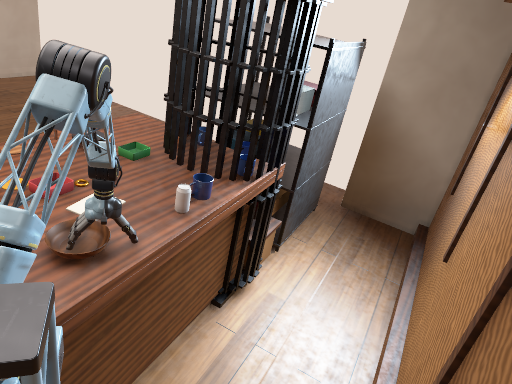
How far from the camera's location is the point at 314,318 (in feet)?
7.757

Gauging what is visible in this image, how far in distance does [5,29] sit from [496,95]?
585.3 cm

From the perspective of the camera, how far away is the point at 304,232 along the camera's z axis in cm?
323.7

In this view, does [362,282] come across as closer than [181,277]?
No

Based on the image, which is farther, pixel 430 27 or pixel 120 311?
pixel 430 27

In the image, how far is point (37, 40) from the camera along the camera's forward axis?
5.584 metres

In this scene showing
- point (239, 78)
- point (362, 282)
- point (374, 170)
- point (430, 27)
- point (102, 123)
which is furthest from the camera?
point (374, 170)

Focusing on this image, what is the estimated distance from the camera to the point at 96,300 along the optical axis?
43.33 inches

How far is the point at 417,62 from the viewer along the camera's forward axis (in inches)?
121.13

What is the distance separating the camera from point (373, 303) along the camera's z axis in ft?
8.513

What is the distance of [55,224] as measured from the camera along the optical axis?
1.372 meters

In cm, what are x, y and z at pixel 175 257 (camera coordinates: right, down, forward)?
(-34.9, 28.4, 164.8)

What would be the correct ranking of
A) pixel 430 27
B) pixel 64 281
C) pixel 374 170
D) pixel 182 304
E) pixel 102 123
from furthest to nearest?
pixel 374 170, pixel 430 27, pixel 182 304, pixel 64 281, pixel 102 123

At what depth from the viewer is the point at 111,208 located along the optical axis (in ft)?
4.012

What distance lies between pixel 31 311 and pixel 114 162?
773 millimetres

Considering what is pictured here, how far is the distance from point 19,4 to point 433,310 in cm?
615.0

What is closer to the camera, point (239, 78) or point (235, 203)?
point (235, 203)

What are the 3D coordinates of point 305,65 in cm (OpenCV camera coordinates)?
(25.1, -64.1, 192.7)

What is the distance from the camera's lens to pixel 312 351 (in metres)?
2.135

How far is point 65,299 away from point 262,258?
1690 millimetres

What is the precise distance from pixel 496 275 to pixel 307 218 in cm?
239.7

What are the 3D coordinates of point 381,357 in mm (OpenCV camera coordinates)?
(694, 915, 2101)

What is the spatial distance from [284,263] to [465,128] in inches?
72.19
